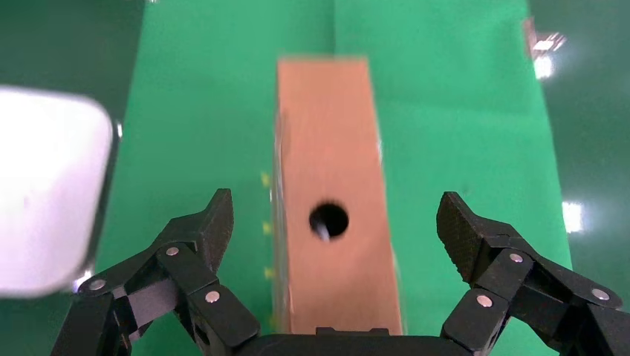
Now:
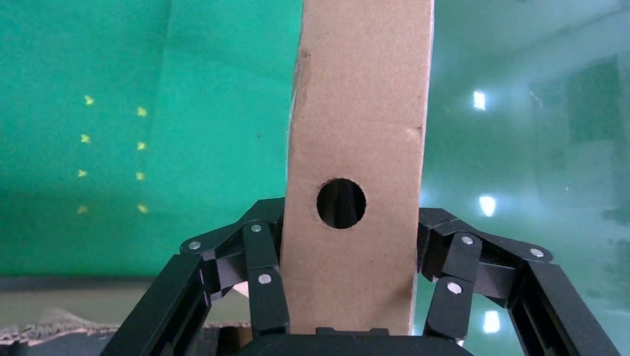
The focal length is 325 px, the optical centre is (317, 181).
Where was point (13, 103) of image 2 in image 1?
[186, 191]
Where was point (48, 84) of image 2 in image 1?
[215, 164]
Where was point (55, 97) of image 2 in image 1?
[222, 177]
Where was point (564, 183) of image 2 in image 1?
out of view
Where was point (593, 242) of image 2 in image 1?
out of view
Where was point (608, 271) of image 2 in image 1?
out of view
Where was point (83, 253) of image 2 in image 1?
out of view
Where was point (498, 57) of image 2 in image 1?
out of view
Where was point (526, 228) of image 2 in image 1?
out of view
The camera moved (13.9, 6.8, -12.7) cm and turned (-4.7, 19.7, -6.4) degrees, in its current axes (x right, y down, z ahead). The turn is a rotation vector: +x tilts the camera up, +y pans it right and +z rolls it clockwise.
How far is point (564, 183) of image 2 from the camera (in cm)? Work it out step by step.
In image 1: out of view, so can't triangulate
Estimated depth ≈ 94.8 cm
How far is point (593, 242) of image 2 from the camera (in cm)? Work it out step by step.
In image 1: out of view, so can't triangulate
Estimated depth ≈ 90.5 cm
